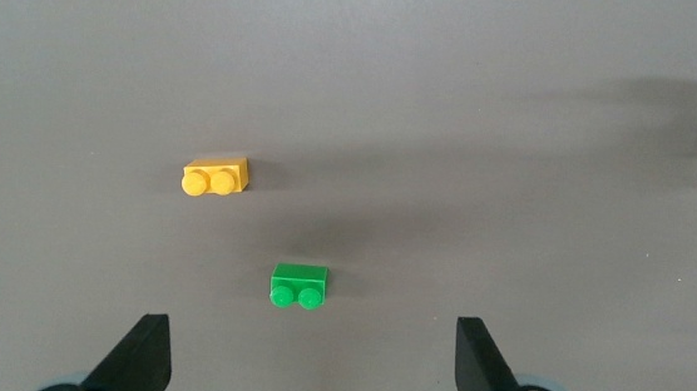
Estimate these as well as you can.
Q: Is the green brick at (298,283) narrow enough for fingers limited to a 2 centimeters opening?
(A) Yes
(B) No
A: B
Q: Where is the green brick at (298,283) vertically in the frame compared to the whole yellow block at (221,177), up or down?
(A) down
(B) up
A: A
Q: Which side of the image should the whole yellow block at (221,177) move toward to become horizontally centred?
(A) right
(B) left
A: A
